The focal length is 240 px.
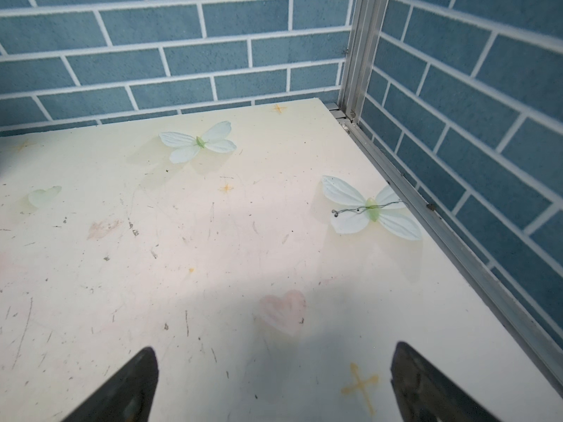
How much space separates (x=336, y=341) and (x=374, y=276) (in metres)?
0.064

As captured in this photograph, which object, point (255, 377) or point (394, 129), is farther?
point (394, 129)

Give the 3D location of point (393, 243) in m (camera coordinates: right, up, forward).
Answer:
(0.106, -0.029, 0.230)

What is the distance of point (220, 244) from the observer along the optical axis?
0.224 meters

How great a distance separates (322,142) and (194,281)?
245 mm

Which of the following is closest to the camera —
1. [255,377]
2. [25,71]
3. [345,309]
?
[255,377]

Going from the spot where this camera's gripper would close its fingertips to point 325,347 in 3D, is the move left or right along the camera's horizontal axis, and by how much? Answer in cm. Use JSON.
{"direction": "right", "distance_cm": 3.6}

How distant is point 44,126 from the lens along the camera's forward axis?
362 mm

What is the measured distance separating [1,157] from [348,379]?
0.484 m

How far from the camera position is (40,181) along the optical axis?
0.918 ft

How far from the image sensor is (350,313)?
0.184 metres

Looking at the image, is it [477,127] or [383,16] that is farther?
[383,16]

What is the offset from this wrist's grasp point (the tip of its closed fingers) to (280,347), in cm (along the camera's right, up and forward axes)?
(0.4, -3.7, 7.4)

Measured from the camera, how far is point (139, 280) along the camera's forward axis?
197 mm

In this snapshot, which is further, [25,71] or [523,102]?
[25,71]

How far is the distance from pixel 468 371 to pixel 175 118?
0.444 m

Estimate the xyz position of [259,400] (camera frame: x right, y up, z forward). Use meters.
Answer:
(-0.014, -0.112, 0.145)

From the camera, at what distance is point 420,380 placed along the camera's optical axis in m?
0.075

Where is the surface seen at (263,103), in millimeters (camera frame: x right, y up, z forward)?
(-32, 180, 436)

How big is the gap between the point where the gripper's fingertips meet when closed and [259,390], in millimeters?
79

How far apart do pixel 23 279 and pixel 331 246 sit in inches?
10.81

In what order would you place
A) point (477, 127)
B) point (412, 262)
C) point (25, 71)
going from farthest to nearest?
point (25, 71), point (477, 127), point (412, 262)

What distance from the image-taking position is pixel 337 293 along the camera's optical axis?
19.5 cm

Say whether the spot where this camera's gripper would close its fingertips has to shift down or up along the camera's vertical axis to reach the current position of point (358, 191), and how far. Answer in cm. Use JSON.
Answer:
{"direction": "up", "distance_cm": 7.4}

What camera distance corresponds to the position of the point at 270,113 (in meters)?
0.400

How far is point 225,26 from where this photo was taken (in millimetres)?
347

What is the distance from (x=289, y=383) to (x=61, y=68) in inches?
17.96
